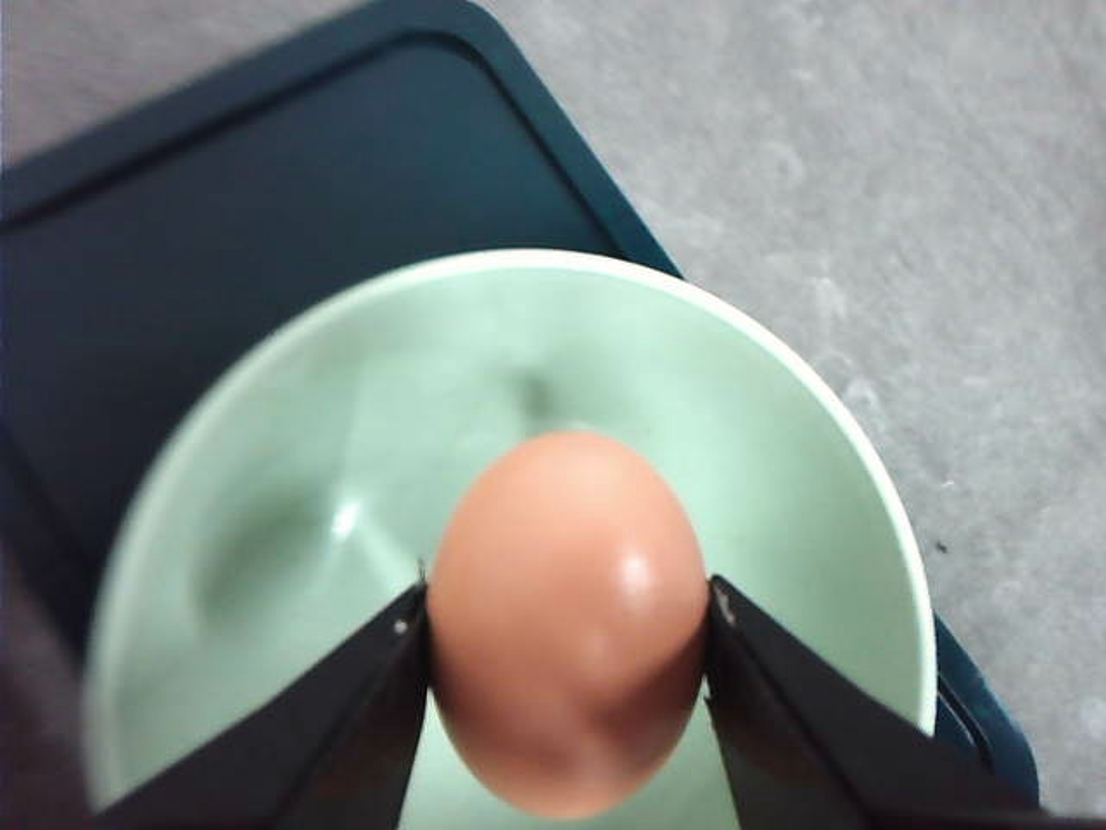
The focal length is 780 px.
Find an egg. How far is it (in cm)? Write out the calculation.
Position in the image: (565, 595)
Endpoints: (431, 624), (704, 624)
Size in pixels = 704 - 431 = 273 px
Physical size ≈ 3.9 cm
Distance from the camera = focal length · physical size / size in pixels = 780 · 3.9 / 273 = 11.1 cm
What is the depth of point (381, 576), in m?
0.173
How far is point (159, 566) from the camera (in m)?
0.126
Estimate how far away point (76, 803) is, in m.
0.161
